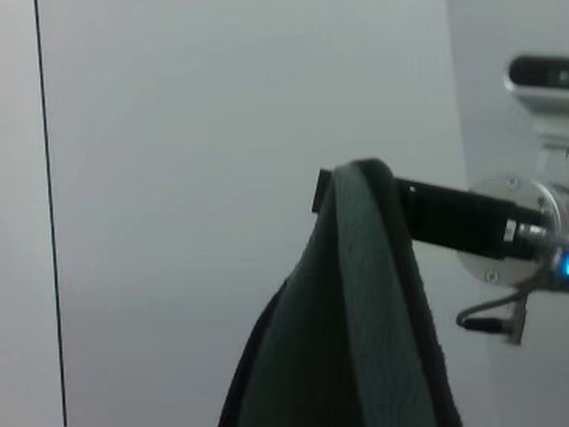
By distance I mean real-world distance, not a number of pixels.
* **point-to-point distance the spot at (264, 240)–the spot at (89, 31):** 23cm
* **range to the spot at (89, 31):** 79cm
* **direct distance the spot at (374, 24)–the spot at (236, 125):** 14cm
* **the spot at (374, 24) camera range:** 78cm
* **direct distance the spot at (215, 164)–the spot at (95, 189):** 10cm
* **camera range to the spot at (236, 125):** 79cm
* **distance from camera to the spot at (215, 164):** 79cm
